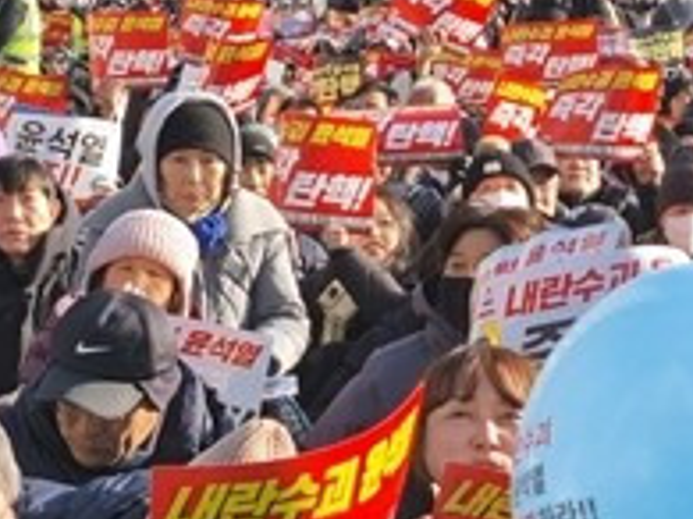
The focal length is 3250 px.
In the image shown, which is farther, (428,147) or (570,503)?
(428,147)

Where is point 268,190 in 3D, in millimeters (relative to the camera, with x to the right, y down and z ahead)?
(-281, -249, 11682)

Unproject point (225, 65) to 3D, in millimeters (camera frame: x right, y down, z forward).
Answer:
(-611, -980, 16425)

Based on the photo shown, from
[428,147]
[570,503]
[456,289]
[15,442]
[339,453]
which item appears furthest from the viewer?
[428,147]

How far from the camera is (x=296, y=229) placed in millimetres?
11519

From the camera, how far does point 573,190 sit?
13406 millimetres

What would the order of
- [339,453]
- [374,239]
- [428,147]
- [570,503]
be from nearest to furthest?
[570,503] → [339,453] → [374,239] → [428,147]

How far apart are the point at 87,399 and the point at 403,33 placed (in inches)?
631

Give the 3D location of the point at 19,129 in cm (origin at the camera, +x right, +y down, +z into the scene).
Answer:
(-126, -50, 1250)

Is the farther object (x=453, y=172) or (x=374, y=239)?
(x=453, y=172)

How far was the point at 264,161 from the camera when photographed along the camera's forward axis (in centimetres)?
1213

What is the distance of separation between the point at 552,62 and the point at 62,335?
10420mm

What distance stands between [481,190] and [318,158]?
85cm

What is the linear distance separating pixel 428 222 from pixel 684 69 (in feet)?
21.6

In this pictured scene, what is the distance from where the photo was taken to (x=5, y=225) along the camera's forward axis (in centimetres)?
898

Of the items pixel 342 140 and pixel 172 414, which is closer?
pixel 172 414

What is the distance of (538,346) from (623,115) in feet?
21.2

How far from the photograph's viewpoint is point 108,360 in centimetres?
617

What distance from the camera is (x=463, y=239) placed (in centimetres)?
840

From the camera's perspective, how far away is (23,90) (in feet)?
48.9

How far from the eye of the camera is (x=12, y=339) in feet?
29.4

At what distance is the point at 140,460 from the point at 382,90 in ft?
33.1

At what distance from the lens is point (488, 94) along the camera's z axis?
1691 cm
